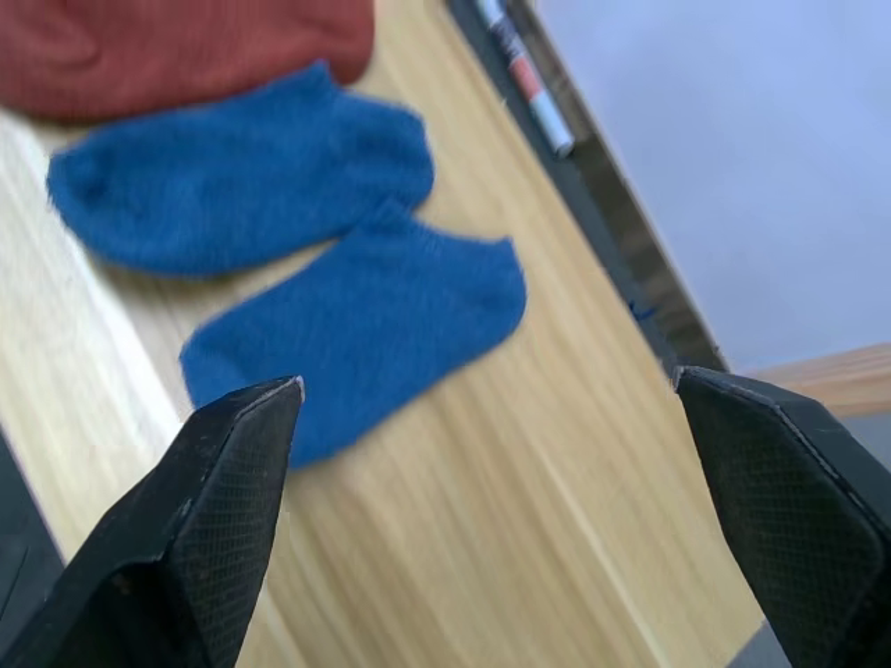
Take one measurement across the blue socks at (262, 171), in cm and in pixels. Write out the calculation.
True size ≈ 17.9 cm
Endpoints: (70, 227), (422, 125)
Size in pixels = sqrt((422 - 70)^2 + (227 - 125)^2) = 366 px
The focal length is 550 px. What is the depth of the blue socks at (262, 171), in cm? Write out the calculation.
Distance = focal length * true size / size in pixels = 550 * 17.9 / 366 = 26.9 cm
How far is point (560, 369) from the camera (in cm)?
28.9
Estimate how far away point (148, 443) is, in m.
0.20
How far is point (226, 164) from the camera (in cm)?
24.4
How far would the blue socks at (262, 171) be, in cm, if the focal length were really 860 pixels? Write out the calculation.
Distance = focal length * true size / size in pixels = 860 * 17.9 / 366 = 42.1 cm
